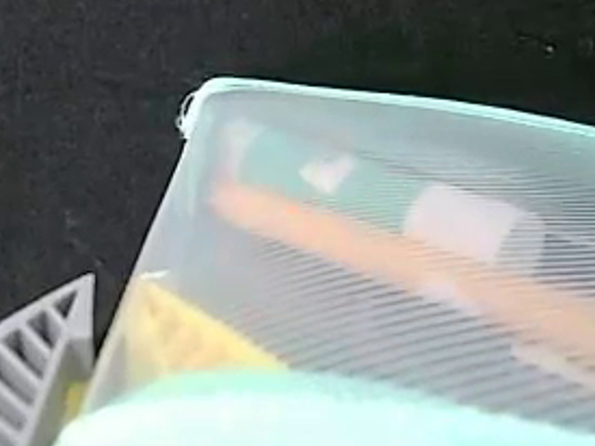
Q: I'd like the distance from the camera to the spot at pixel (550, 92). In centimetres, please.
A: approximately 22.7 centimetres
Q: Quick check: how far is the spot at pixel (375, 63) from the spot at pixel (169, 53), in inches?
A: approximately 1.8 inches
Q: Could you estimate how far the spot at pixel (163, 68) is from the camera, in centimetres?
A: approximately 21.7 centimetres
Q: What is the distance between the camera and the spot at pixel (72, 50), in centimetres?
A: approximately 21.3 centimetres
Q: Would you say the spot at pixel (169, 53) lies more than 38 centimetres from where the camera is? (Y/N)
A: N
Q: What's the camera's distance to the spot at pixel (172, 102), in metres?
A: approximately 0.219 metres
